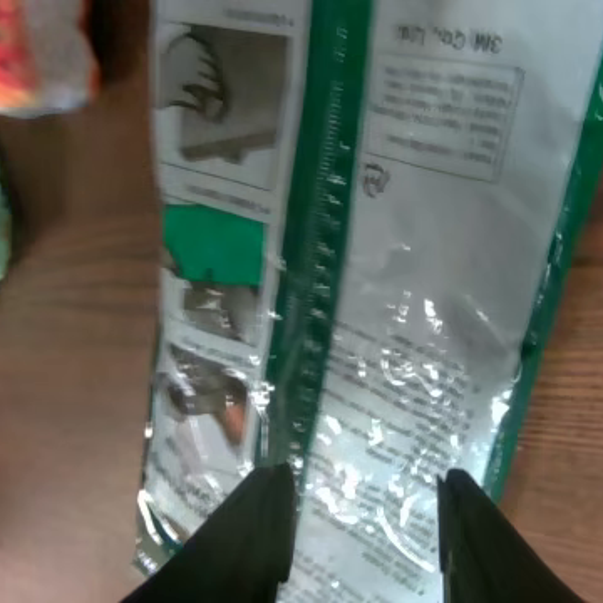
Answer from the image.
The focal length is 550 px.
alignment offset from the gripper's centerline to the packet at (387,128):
Right: 1 centimetre / up: 6 centimetres
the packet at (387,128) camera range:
12 centimetres
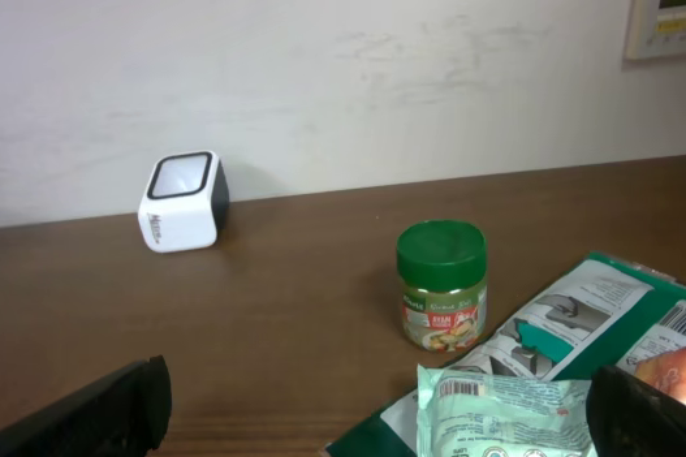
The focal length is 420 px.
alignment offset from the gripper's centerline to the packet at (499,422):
Right: 7 centimetres / down: 11 centimetres
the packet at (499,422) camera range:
22 centimetres
